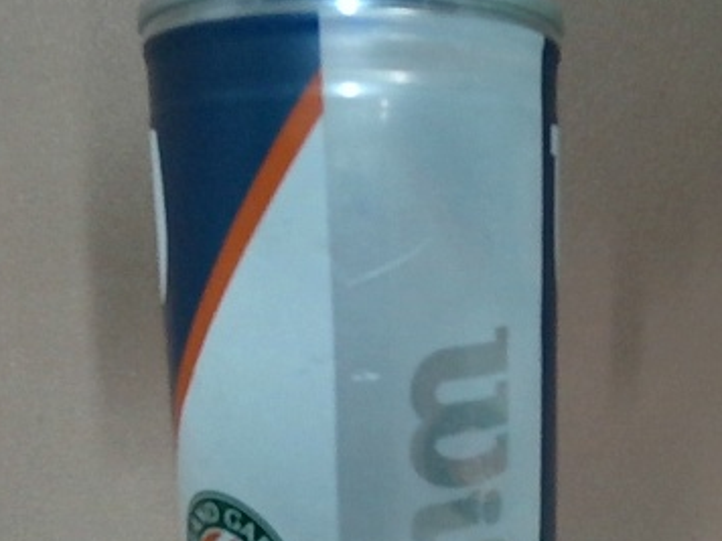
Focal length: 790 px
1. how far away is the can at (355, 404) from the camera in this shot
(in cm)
about 11.9 cm
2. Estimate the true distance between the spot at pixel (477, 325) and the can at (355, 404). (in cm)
about 2.3 cm
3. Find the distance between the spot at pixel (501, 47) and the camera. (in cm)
about 12.4 cm
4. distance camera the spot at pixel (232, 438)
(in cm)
about 12.6 cm
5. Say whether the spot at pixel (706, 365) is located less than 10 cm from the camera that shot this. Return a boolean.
false
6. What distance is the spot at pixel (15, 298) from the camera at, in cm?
about 19.5 cm
